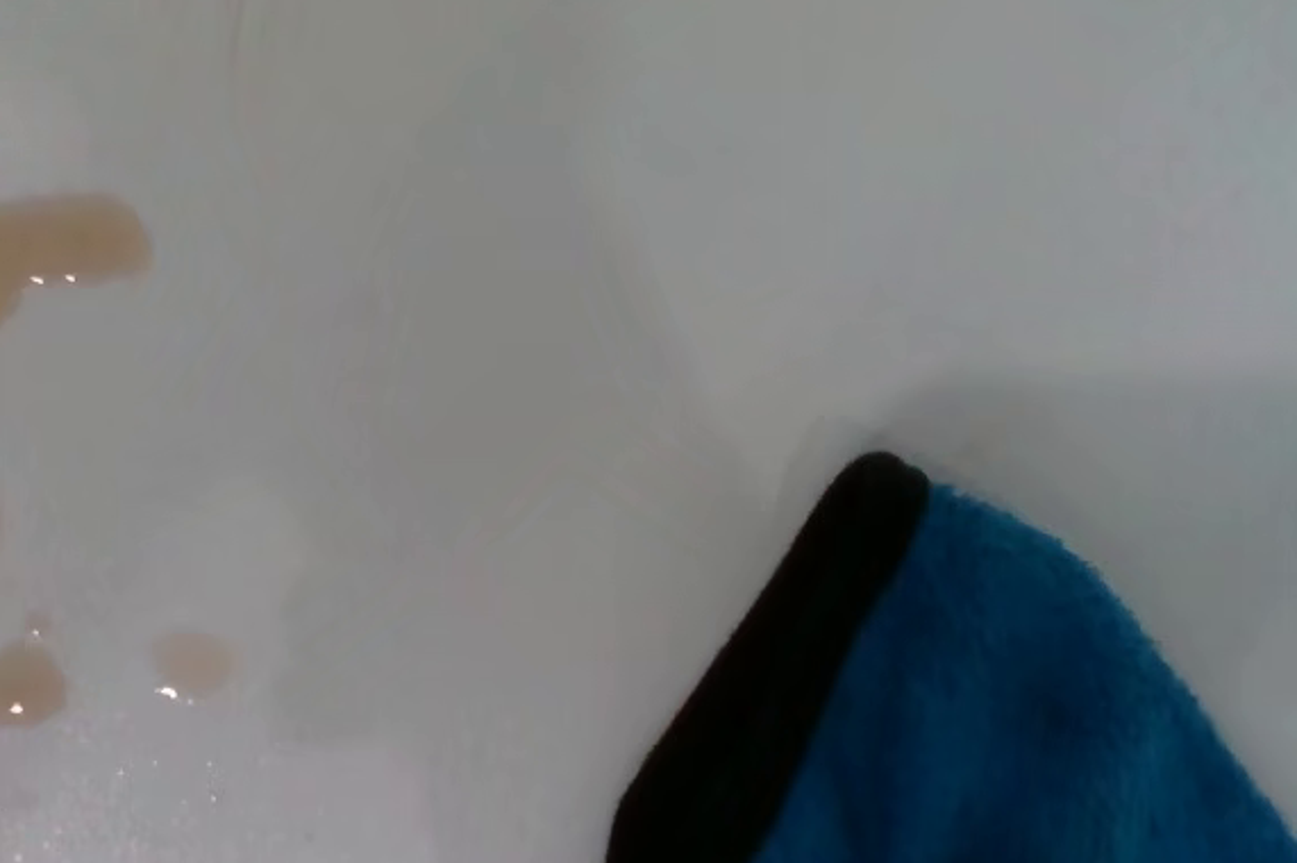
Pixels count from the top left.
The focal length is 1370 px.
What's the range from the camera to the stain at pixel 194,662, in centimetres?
Close to 20.3 centimetres.
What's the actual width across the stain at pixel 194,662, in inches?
Just about 0.4 inches.
